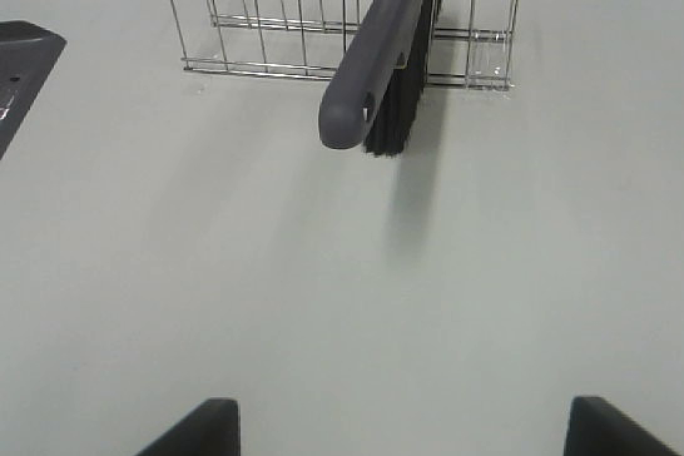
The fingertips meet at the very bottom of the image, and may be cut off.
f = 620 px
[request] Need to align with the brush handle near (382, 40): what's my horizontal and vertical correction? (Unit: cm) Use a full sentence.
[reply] In the wrist camera view, aligning the jaws with the brush handle near (382, 40) takes a move of 0.5 cm left and 7.1 cm up.
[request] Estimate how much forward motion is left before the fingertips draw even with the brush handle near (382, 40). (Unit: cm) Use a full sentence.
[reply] Looking down the gripper's axis, the fingertips are behind the brush handle near (382, 40) by 31.7 cm.
